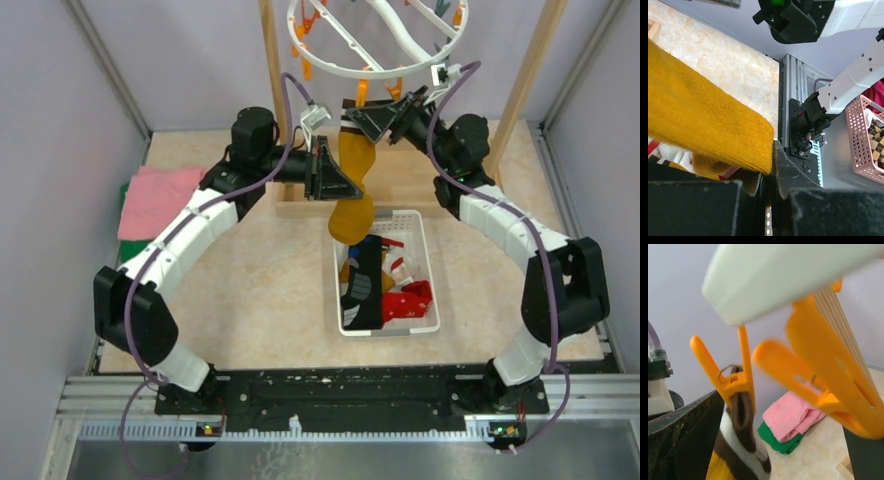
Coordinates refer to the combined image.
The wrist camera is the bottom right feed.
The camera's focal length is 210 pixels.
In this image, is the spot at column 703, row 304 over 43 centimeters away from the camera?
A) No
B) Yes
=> B) Yes
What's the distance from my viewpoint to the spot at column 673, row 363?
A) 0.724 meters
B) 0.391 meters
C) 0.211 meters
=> A) 0.724 meters
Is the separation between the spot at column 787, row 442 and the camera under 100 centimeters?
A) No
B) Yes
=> B) Yes
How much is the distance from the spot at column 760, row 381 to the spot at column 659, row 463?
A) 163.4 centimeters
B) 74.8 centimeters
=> B) 74.8 centimeters
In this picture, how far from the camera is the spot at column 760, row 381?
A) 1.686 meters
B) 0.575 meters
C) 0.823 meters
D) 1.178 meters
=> C) 0.823 meters
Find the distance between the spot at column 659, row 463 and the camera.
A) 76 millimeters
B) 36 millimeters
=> A) 76 millimeters
